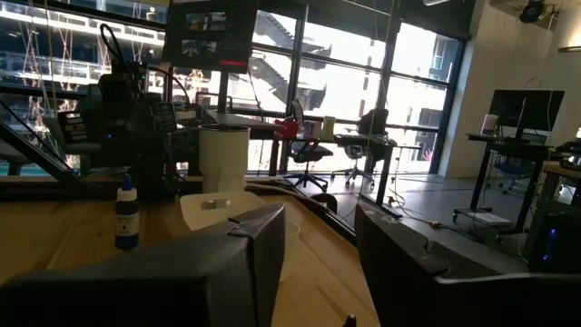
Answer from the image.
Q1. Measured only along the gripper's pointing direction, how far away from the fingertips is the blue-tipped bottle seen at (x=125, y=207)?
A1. About 30.5 cm.

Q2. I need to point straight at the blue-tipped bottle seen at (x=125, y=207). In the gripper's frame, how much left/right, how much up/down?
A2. It's 27.6 cm to the left and 16.7 cm down in the gripper's frame.

